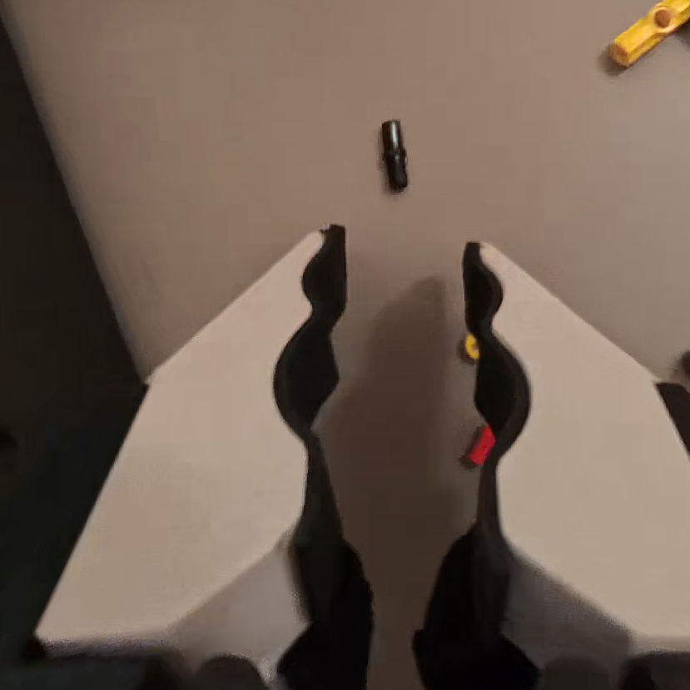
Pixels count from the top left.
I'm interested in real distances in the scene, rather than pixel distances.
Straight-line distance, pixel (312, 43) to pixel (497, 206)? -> Roughly 6.2 cm.
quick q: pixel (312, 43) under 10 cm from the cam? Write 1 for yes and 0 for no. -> 0
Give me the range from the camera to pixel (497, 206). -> Roughly 16.5 cm.
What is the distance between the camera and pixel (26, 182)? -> Roughly 16.1 cm.
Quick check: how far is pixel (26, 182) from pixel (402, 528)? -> Roughly 12.2 cm.
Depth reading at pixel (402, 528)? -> Roughly 17.3 cm.
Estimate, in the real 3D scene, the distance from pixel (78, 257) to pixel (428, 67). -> Roughly 9.7 cm.
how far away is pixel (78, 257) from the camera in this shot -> Roughly 16.5 cm.
